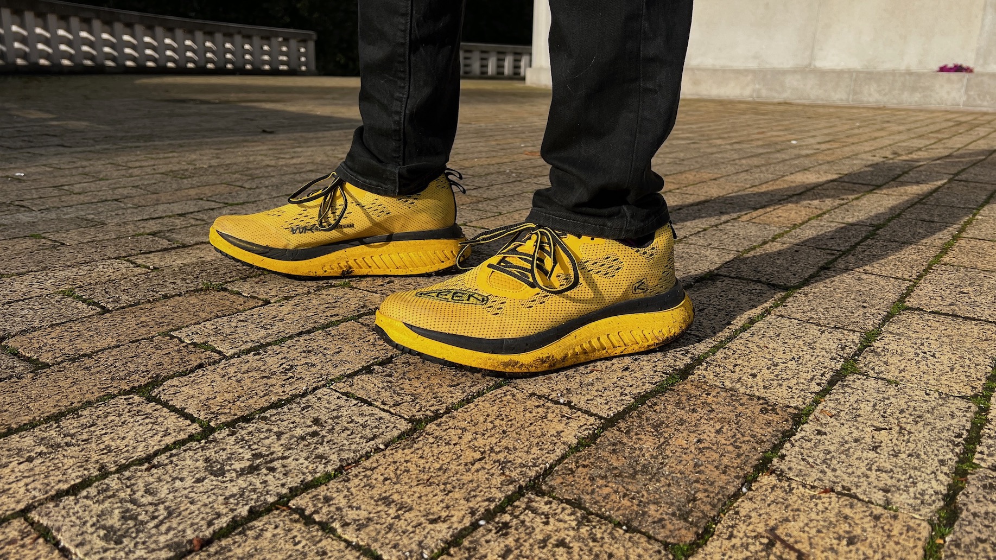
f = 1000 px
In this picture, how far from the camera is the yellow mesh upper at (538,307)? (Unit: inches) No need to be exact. About 35in from the camera.
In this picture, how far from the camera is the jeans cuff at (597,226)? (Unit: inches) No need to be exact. About 35in from the camera.
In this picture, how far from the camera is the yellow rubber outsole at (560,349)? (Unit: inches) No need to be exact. About 34in from the camera.
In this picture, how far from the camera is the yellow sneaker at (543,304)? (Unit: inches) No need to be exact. About 35in from the camera.
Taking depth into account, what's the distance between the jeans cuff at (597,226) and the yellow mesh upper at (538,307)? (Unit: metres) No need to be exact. approx 0.09m
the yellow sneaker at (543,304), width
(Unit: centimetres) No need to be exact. Best guess: 13cm.
